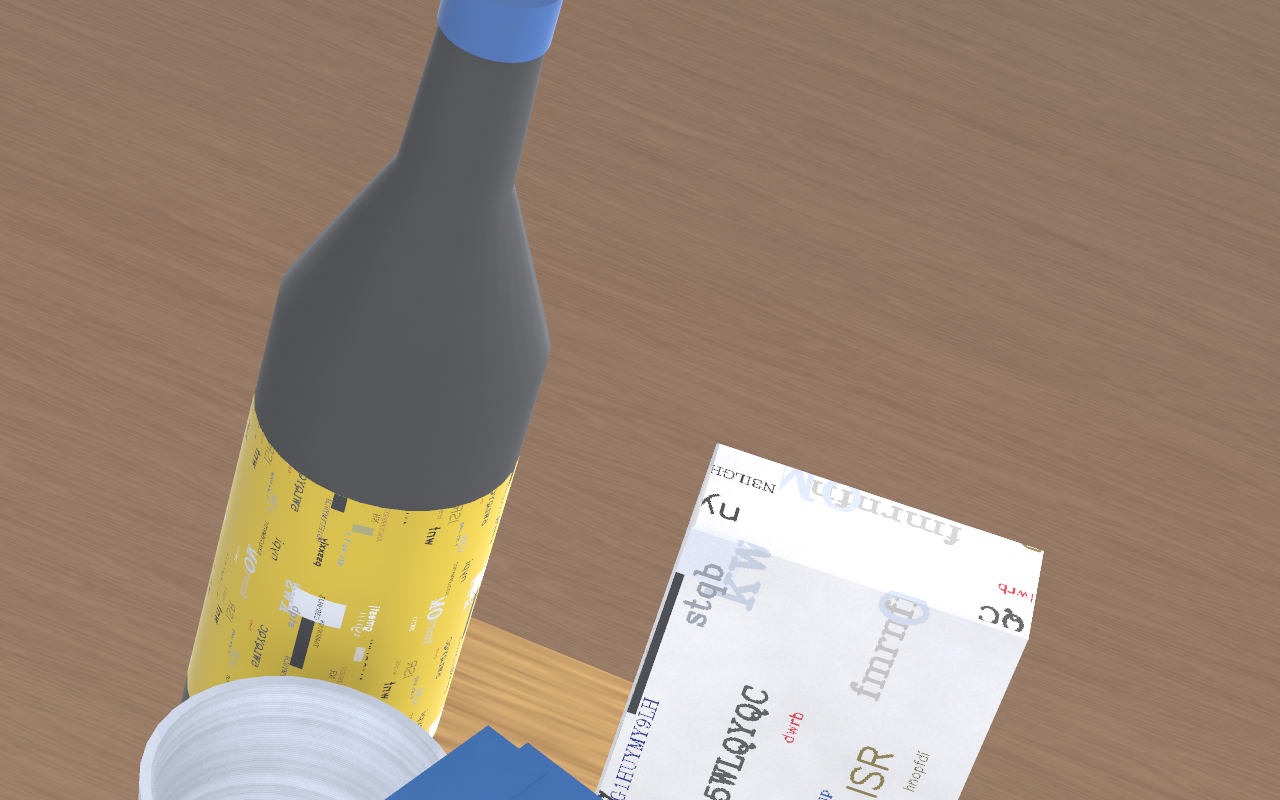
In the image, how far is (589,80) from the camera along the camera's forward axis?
115.12 inches

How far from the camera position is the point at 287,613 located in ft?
3.30

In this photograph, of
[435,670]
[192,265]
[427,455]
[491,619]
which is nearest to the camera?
[427,455]

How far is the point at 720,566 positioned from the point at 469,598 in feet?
0.33

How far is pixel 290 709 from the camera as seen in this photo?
999 millimetres

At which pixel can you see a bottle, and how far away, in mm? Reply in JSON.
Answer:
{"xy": [393, 397], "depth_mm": 953}

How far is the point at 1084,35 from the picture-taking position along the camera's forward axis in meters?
3.17

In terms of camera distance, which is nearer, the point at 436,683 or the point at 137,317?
the point at 436,683

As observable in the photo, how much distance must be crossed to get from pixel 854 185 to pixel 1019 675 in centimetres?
55.5

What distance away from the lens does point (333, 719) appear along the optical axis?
1.00 metres

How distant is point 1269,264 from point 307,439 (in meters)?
2.09

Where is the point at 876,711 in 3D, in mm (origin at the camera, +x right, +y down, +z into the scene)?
(64, 84, 973)

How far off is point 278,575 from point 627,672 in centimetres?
140.6

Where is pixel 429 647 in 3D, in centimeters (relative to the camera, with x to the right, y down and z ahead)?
(-6.0, 7.0, 102.1)

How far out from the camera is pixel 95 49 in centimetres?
278.6

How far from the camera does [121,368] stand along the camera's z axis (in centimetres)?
250.5

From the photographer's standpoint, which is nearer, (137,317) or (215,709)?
(215,709)

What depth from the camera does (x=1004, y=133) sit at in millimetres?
3019
